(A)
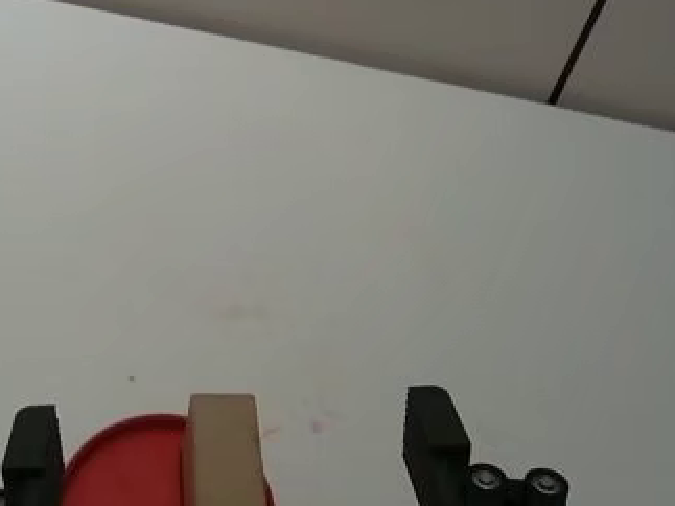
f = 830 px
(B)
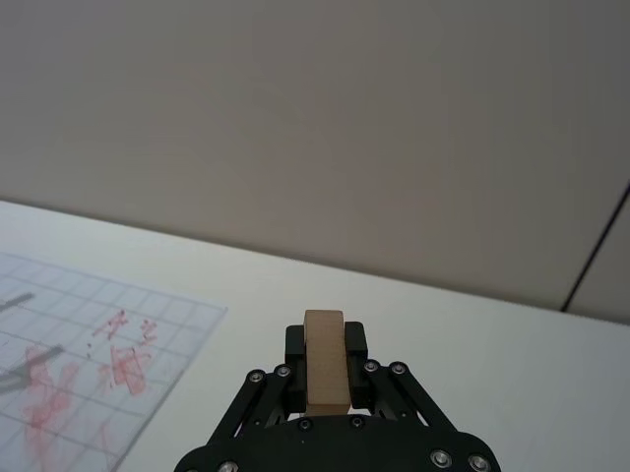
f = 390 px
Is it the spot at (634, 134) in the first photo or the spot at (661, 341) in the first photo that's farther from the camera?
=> the spot at (634, 134) in the first photo
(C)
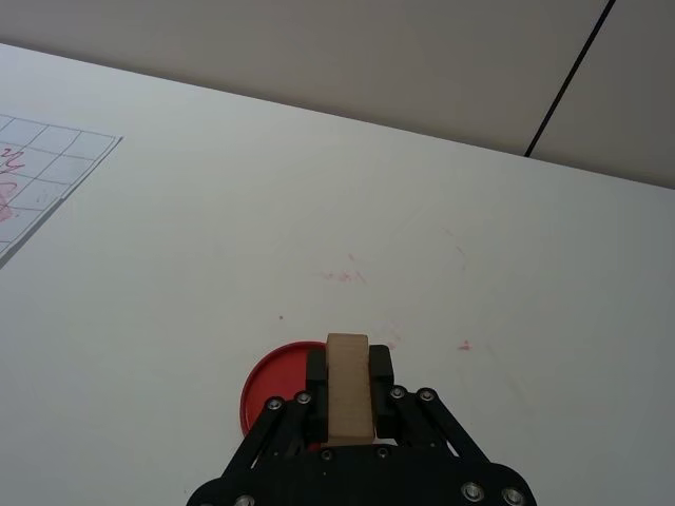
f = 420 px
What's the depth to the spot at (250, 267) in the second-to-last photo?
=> 16.5 in
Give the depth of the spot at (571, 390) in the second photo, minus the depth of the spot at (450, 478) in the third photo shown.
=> 7.8 in
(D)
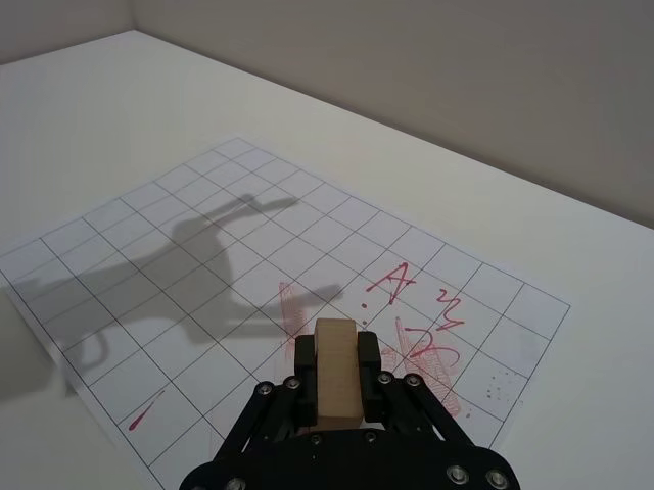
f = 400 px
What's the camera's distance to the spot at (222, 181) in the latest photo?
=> 13.2 in
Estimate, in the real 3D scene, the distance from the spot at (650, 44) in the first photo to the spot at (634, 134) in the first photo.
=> 1.7 in
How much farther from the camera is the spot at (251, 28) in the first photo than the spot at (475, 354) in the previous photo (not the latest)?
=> 7.6 in
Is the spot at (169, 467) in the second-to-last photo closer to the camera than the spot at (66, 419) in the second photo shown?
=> yep
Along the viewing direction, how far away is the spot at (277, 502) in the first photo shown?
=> 10.1 in
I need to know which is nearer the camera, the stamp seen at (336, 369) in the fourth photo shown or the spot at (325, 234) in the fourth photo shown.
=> the stamp seen at (336, 369) in the fourth photo shown
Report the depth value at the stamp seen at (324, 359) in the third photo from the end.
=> 6.1 in
